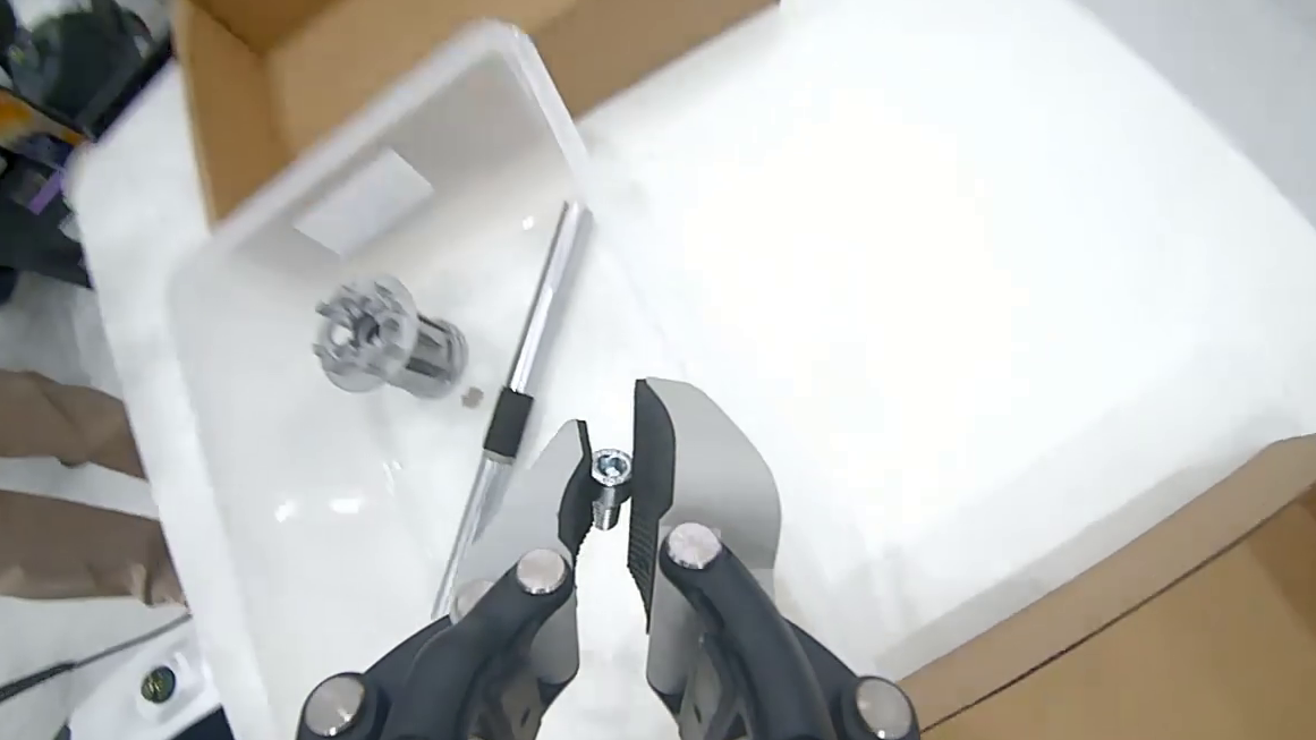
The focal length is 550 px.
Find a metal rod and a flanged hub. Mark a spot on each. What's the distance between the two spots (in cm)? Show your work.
Metal rod: pixel (537, 333), depth ≈ 28.0 cm
Flanged hub: pixel (375, 346), depth ≈ 26.1 cm
Offset across the image ≈ 7.6 cm
Depth offset = 28.0 − 26.1 = 1.9 cm
Straight-line distance = √(offset across the image² + depth offset²) = √(7.6² + 1.9²) = 7.8 cm
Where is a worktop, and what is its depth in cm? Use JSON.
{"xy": [944, 196], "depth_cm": 24.4}
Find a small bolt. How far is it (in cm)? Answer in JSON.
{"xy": [609, 477], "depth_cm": 12.2}
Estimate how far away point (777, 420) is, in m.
0.25
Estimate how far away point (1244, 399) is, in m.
0.20
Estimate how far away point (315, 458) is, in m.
0.30
